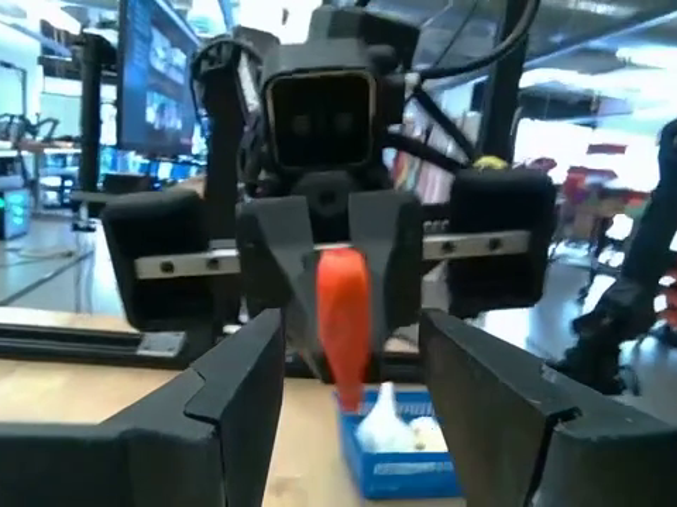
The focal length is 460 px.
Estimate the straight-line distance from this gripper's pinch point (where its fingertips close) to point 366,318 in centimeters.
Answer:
0.7

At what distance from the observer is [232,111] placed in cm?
52.0

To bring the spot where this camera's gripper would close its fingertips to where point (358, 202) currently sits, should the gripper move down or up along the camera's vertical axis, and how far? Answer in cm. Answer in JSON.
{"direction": "up", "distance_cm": 4.0}

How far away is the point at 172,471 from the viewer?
0.148 ft

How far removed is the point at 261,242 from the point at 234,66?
0.34m

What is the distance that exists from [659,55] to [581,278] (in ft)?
8.44

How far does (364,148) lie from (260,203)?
5.8 cm

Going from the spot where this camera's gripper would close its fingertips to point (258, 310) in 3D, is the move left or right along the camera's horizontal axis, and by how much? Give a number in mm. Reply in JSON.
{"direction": "left", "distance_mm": 36}

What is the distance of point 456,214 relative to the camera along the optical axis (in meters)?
0.20

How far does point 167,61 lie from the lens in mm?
1258

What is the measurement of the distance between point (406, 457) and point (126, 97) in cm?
100.7

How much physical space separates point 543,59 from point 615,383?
5090mm

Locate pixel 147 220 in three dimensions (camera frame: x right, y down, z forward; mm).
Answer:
(-80, -14, 186)

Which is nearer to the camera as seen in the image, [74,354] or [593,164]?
[74,354]

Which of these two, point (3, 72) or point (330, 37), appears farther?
point (3, 72)

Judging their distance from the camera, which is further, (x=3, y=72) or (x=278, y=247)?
(x=3, y=72)

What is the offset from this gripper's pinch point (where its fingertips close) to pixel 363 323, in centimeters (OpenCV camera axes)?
(0.2, -0.3, 0.5)

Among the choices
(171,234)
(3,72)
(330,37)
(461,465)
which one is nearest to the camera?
(461,465)

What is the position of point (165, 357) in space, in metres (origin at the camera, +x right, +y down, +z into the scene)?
(-0.230, 0.138, 0.593)

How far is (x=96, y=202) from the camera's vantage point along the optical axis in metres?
1.12

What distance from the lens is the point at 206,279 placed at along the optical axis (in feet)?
0.67

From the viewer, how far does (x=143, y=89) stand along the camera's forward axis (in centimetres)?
113.4

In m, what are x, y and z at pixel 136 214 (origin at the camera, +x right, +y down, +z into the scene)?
(-0.083, -0.016, 0.183)

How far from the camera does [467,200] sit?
200 mm

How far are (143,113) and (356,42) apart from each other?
3.615ft

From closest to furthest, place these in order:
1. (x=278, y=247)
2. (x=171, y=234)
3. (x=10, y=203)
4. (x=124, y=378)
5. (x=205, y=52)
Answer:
(x=278, y=247) < (x=171, y=234) < (x=205, y=52) < (x=124, y=378) < (x=10, y=203)

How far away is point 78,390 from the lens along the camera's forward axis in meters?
0.52
